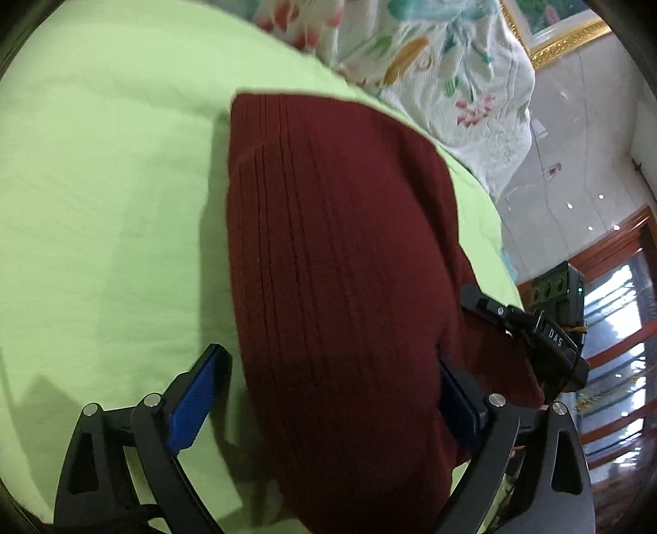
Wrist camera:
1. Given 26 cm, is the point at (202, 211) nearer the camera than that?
Yes.
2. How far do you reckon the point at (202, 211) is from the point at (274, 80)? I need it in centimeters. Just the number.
17.4
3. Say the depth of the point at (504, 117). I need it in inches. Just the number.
16.8
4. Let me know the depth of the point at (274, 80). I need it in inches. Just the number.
7.8
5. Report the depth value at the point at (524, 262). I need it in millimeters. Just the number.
1476
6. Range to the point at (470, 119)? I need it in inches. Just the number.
16.9
